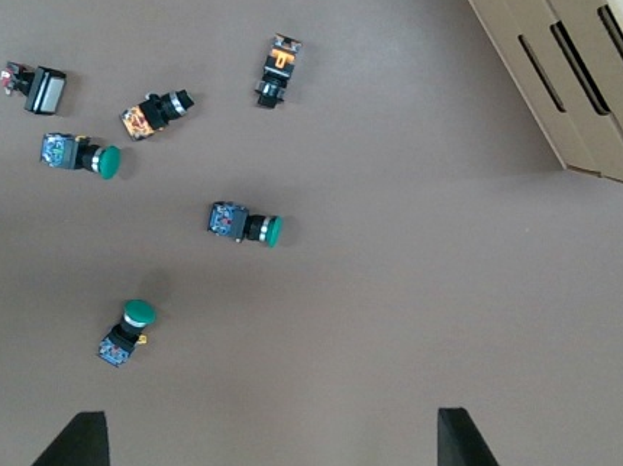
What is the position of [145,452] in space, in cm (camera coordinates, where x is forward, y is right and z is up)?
(72.7, -21.3, -28.2)

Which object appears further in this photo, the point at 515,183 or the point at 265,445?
the point at 265,445

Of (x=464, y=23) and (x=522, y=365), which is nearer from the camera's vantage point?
(x=464, y=23)

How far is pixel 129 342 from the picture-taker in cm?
66.6

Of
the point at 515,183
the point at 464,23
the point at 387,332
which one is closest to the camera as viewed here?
the point at 464,23

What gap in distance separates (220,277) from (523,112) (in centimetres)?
40.0

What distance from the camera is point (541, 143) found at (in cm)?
63.7

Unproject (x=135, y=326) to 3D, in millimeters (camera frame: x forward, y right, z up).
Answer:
(655, -205, -108)

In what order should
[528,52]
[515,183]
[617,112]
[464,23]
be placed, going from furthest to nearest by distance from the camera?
[515,183] → [464,23] → [528,52] → [617,112]

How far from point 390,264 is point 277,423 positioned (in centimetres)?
25.1

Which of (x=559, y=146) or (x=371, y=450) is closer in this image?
(x=559, y=146)

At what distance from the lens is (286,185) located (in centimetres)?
64.9

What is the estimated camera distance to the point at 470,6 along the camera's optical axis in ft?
1.981

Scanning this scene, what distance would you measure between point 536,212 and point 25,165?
1.964 feet

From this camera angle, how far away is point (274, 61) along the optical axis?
0.586 metres

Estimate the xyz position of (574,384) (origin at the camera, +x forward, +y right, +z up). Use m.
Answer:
(0.705, 0.329, -0.189)

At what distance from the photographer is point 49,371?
703 millimetres

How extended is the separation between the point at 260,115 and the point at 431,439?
458 mm

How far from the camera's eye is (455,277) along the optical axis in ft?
2.209

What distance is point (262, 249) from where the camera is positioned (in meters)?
0.667

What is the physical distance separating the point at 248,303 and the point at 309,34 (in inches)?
12.65

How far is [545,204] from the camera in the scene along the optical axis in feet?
2.143

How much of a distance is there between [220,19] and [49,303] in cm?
39.5
